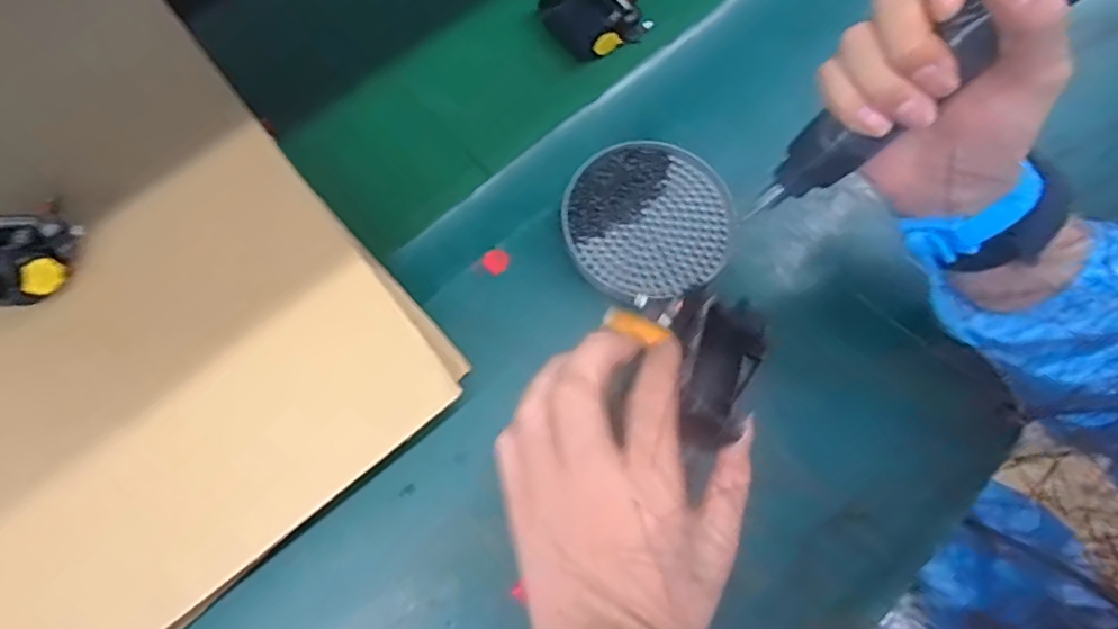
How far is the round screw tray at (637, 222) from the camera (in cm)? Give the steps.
Edges: (560, 222), (733, 222)
True size ≈ 11.8 cm
Size in pixels = 733 - 560 = 173 px
Focal length ≈ 650 px
Depth = focal length · true size / size in pixels = 650 · 11.8 / 173 = 44.3 cm
